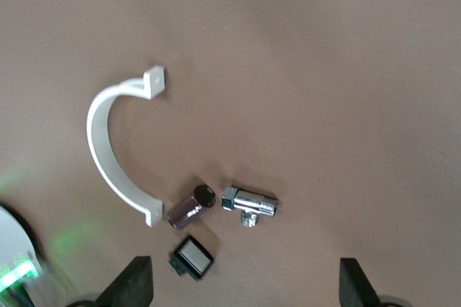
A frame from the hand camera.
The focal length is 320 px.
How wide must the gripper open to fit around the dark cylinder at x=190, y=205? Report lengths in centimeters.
2.4 cm

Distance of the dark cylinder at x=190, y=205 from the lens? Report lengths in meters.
0.361 m

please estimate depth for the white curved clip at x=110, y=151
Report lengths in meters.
0.400 m

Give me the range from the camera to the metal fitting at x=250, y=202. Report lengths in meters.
0.339 m

